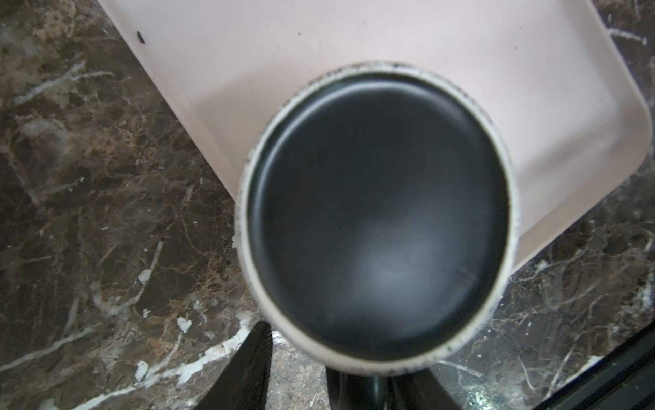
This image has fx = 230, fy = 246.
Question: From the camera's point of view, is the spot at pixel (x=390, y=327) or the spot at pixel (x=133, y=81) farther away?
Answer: the spot at pixel (x=133, y=81)

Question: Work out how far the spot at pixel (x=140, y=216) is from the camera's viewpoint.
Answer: 150 mm

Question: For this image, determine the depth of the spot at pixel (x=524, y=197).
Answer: 169 mm

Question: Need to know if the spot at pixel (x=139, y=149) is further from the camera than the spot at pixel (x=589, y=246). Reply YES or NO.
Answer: NO

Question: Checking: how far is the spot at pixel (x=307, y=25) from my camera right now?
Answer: 155 mm

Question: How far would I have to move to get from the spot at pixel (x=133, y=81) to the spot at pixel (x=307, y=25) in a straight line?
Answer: 120 mm

